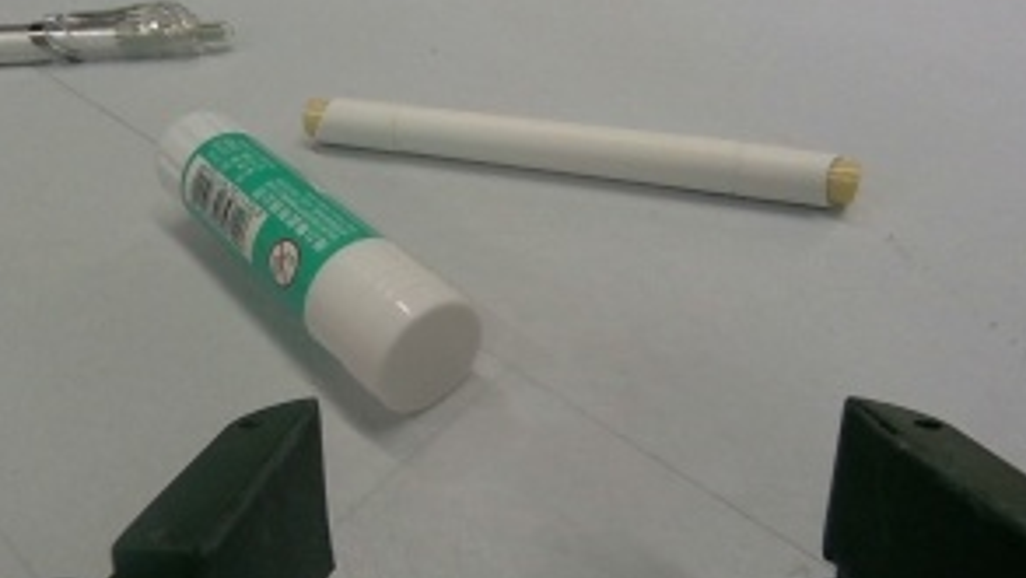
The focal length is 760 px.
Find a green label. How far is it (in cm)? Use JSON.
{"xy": [285, 225], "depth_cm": 15.7}
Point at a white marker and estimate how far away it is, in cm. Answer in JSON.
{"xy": [709, 166], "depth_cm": 18.7}
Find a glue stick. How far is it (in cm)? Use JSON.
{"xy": [383, 313], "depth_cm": 14.1}
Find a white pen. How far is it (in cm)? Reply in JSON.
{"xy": [141, 29], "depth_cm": 25.4}
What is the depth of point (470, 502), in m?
0.142
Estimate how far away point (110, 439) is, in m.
0.156
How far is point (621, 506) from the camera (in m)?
0.140
